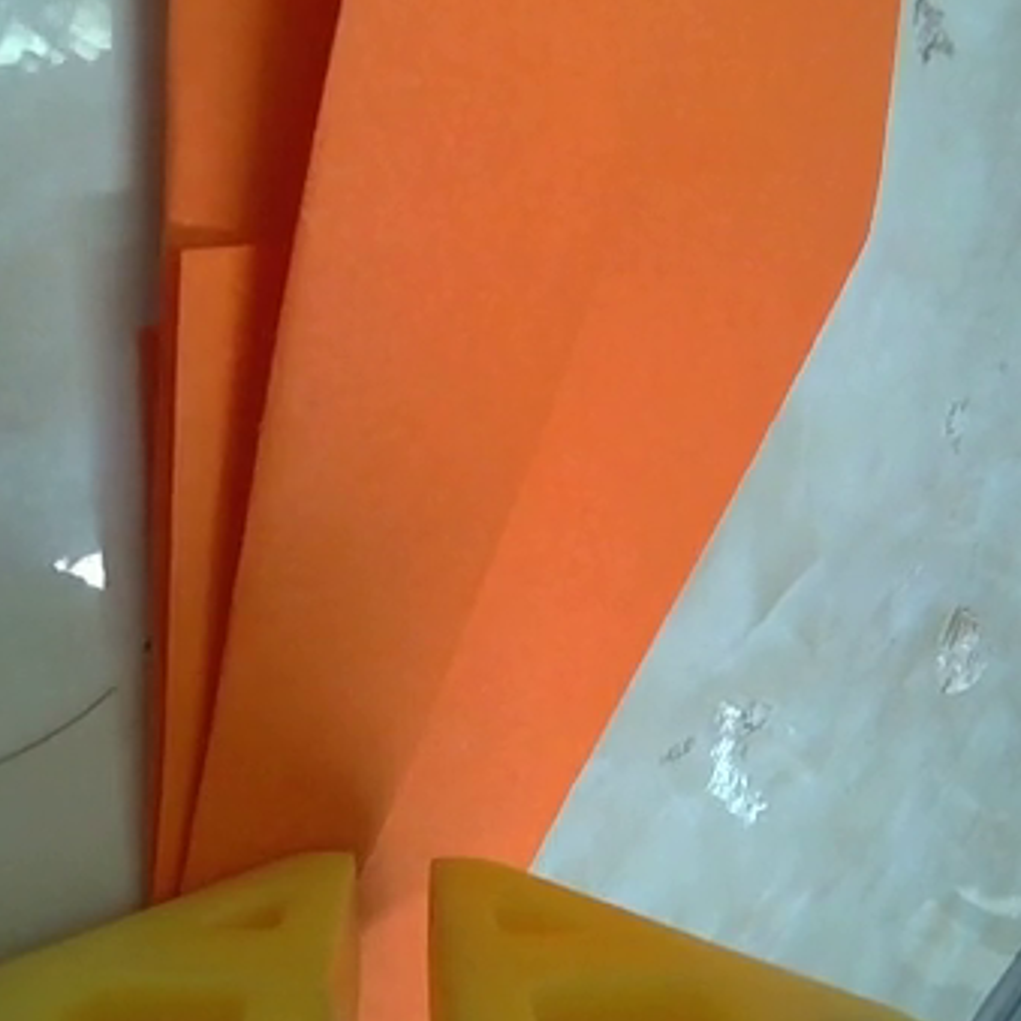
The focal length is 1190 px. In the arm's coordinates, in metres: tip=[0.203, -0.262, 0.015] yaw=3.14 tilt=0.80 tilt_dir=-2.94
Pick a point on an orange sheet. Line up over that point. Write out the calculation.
Orange sheet: pixel (597, 152)
Where the gripper would land: (373, 900)
Offset right in the picture ≈ 0.024 m
Offset up in the picture ≈ 0.057 m
Picture right, in the arm's axes = (cos(yaw), sin(yaw)) = (cos(3.14), sin(3.14)) = (-1.000, 0.002)
Picture up, in the arm's axes = (-sin(yaw), cos(yaw)) = (-0.002, -1.000)
Move = offset right × picture right + offset up × picture up = 0.024 × (-1.000, 0.002) + 0.057 × (-0.002, -1.000) = (-0.024, -0.057) m
New position = tip + move = (0.203, -0.262) + (-0.024, -0.057) = (0.179, -0.319) m
Distance to move = √((-0.024)² + (-0.057)²) = 0.062 m
Lined up already (within 0.02 m)? 0.062 ≥ 0.02, so no
